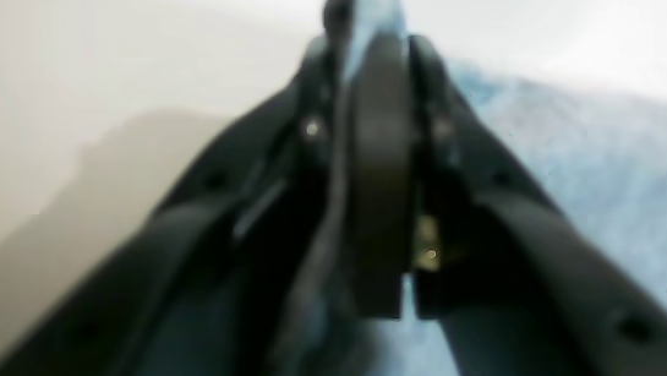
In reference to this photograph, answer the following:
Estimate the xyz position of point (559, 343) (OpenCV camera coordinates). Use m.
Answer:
(0.022, 0.015, 0.065)

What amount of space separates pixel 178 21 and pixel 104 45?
0.021 meters

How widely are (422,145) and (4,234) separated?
0.131 metres

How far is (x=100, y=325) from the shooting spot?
6.6 centimetres

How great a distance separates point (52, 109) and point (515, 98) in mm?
133

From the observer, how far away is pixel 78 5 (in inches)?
7.39

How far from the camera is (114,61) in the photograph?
188 millimetres

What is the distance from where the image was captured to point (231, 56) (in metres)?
0.192

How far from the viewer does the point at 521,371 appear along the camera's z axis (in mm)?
75

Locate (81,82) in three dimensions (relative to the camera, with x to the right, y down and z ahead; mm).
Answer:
(-70, -30, 186)

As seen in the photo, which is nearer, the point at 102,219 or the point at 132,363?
the point at 132,363

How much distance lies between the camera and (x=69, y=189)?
18.4cm

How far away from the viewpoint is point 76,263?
0.599ft

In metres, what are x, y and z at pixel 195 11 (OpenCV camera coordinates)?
(-0.040, -0.052, 0.192)

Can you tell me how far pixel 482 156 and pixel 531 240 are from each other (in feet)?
0.060

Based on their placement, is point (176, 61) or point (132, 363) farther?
point (176, 61)

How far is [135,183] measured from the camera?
18.6 centimetres

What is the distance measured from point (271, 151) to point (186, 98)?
0.345 ft

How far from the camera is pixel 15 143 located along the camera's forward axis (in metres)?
0.183
